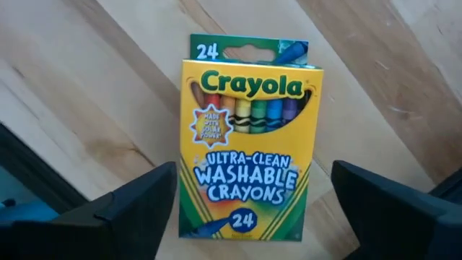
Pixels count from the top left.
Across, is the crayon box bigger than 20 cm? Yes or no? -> no
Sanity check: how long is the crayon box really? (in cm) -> around 11.7 cm
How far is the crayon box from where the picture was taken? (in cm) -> I'd say 11.9 cm.
